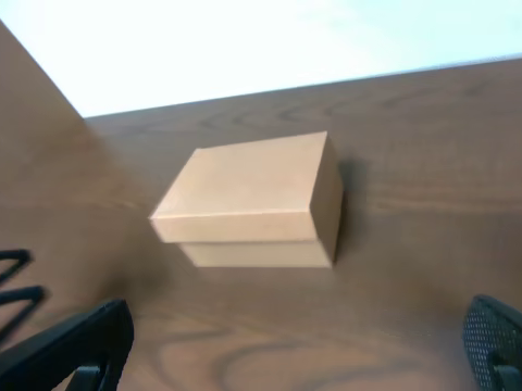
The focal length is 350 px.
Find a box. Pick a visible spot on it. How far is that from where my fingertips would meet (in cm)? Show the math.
Where the fingertips would meet: at (292, 323), depth ≈ 9.5 cm
Box: at (247, 212), depth ≈ 36.4 cm
Ahead = object depth − fingertip depth = 36.4 − 9.5 = 26.9 cm
Right of the fingertips ≈ -4.7 cm
Down from the fingertips ≈ -1.6 cm
Total distance = √(ahead² + right² + down²) = √(26.9² + (-4.7)² + (-1.6)²) = 27.4 cm
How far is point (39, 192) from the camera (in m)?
0.789
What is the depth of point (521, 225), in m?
0.375
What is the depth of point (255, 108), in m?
0.749
